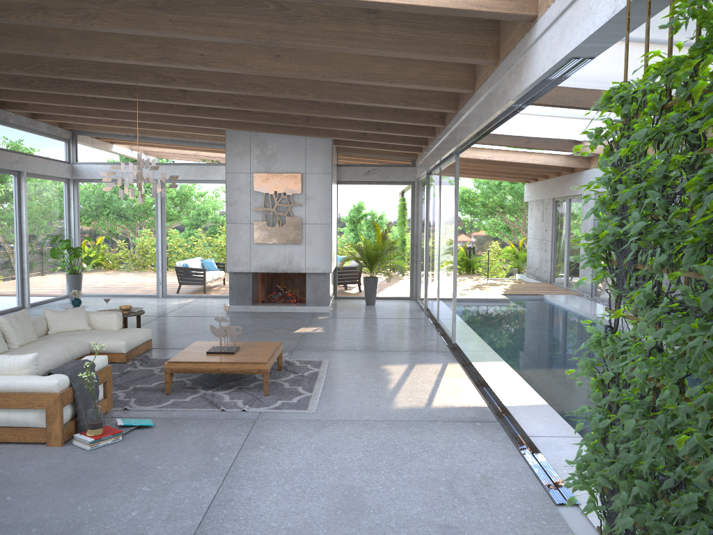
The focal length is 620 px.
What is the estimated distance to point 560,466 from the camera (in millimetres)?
4481

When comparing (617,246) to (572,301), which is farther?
(572,301)

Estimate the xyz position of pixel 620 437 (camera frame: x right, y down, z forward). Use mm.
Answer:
(1108, 713, 2597)

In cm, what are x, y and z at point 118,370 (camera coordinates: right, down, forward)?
(-277, 120, 717)

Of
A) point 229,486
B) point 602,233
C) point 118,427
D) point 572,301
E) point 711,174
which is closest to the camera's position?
point 711,174

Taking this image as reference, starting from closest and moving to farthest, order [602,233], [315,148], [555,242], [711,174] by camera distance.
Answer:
[711,174]
[602,233]
[315,148]
[555,242]

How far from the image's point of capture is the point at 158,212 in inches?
551

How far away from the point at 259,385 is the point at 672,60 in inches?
208

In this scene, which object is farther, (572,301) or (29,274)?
(572,301)

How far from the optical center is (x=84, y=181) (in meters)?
14.0

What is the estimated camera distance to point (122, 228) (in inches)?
555

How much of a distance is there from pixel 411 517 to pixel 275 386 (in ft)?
10.3

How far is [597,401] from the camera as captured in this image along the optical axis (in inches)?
114

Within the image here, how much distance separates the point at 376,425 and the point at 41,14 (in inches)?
180

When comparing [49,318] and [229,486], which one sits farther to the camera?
[49,318]

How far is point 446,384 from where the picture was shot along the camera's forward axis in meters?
6.71

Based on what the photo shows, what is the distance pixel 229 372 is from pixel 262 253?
19.6 ft

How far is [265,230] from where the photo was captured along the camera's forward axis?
11.9 meters

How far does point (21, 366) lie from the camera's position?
16.2 ft

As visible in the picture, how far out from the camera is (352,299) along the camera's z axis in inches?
551

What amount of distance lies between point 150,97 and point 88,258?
534 centimetres

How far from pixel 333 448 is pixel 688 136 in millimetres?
3495

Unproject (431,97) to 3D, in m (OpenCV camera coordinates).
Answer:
(0.93, -2.10, 7.64)
